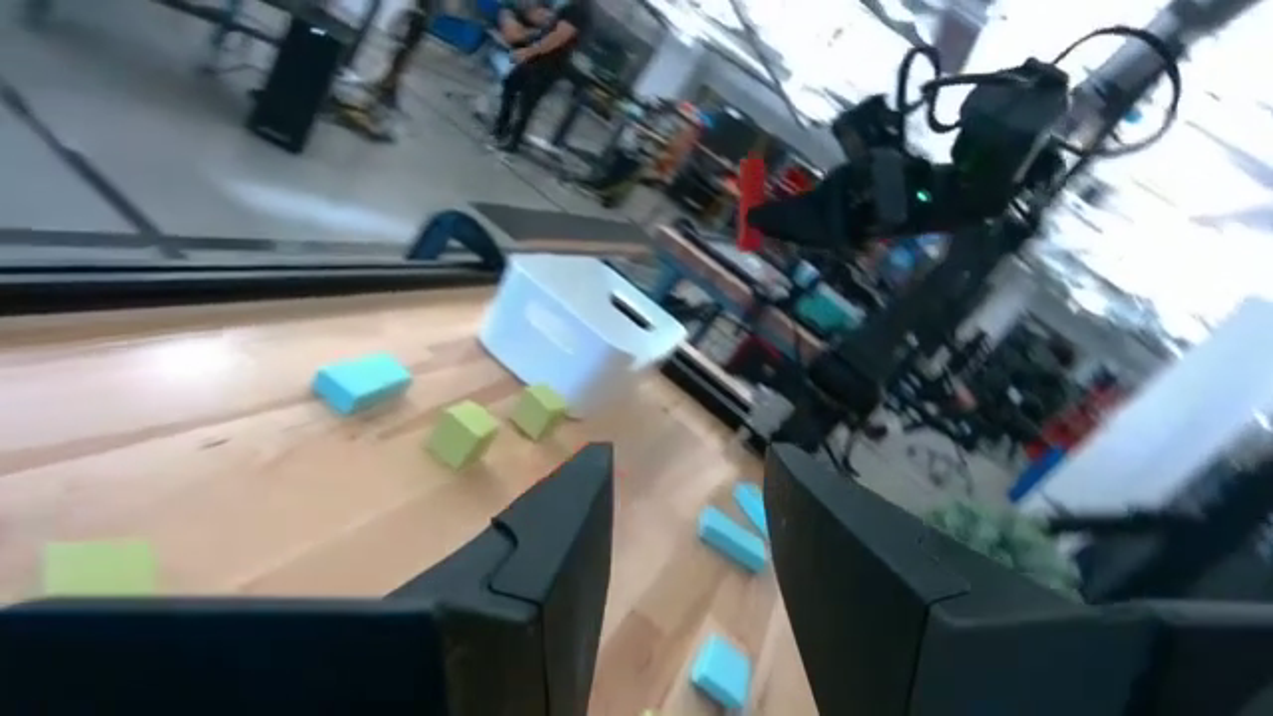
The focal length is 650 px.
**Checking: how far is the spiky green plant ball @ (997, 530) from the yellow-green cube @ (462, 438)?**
18.7 inches

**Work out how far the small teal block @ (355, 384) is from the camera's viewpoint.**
15.2 inches

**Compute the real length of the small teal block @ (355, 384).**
2.3 inches

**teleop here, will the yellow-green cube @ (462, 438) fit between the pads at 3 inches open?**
Yes

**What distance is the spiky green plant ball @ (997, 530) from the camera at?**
22.6 inches

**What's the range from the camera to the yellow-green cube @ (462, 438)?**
15.6 inches

